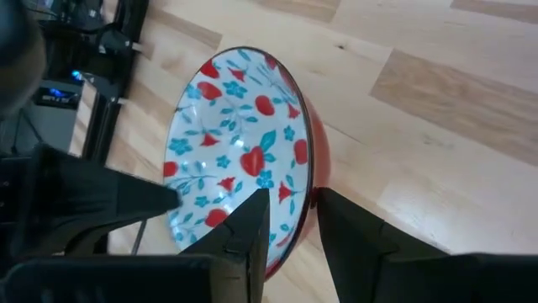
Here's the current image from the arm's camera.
end effector tip to the bowl near (247, 144) distance	0.08 metres
